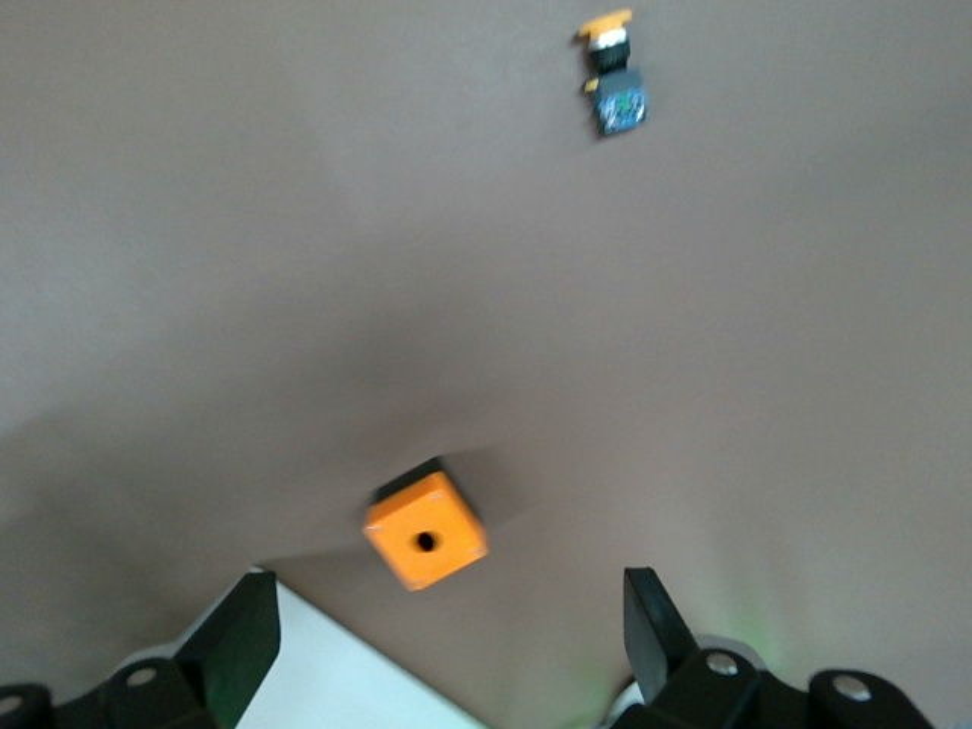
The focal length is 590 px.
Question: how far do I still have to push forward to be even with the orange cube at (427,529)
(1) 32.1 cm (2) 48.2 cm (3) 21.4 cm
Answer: (1) 32.1 cm

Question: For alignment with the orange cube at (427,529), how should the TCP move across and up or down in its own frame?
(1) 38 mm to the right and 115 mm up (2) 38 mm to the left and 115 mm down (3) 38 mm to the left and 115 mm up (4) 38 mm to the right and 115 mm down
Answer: (2) 38 mm to the left and 115 mm down

